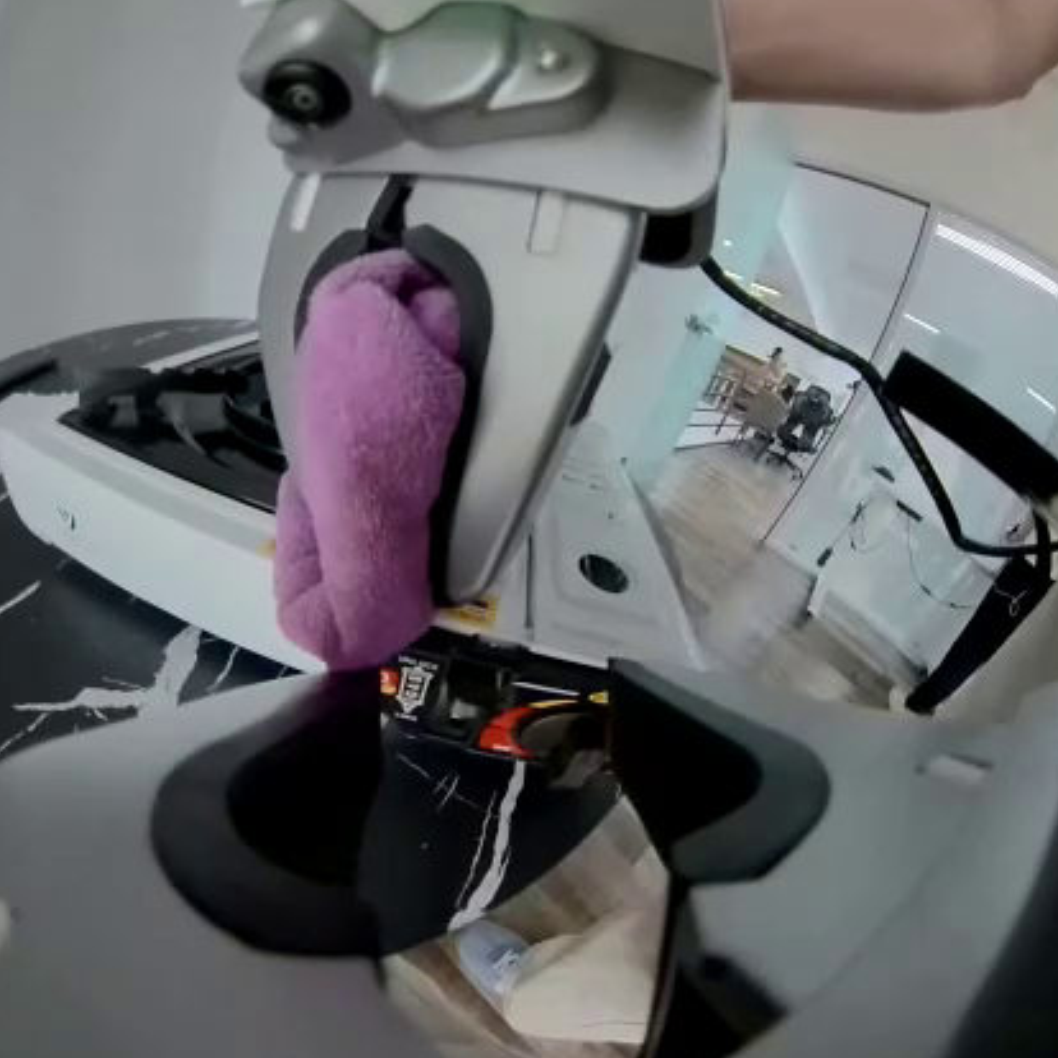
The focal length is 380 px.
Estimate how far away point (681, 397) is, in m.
2.040
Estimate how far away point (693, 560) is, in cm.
171.8
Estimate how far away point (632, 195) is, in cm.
6.4
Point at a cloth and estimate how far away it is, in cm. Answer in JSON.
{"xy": [369, 466], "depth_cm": 7.5}
